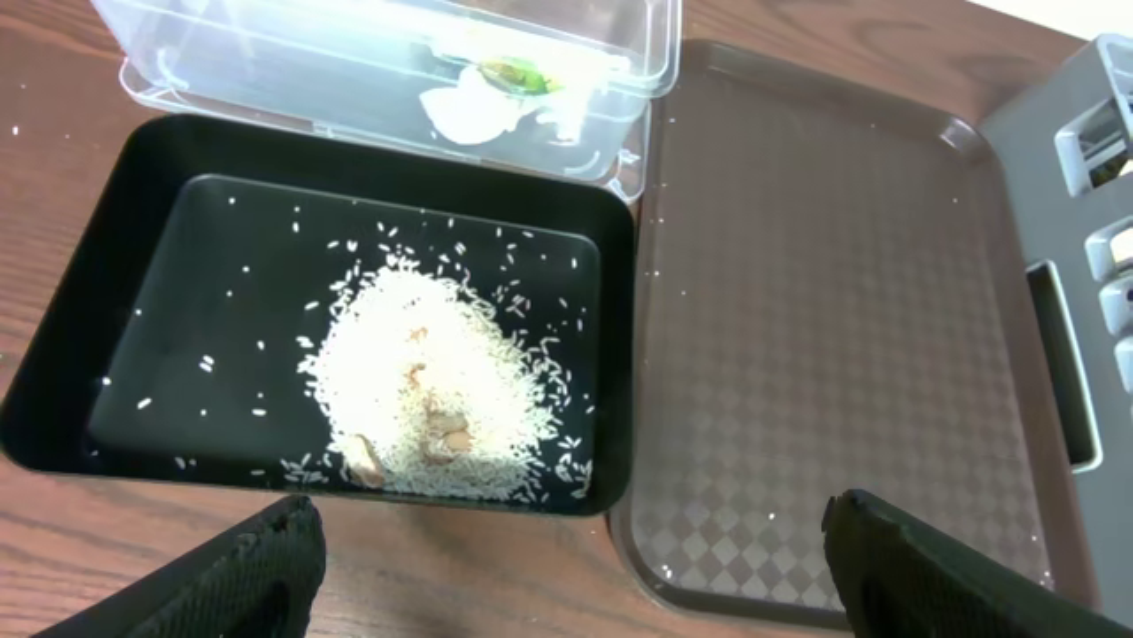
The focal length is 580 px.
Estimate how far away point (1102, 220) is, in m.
0.387
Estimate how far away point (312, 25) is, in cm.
28.4
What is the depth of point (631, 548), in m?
0.304
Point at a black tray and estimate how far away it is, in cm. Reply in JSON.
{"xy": [195, 277], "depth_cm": 30.9}
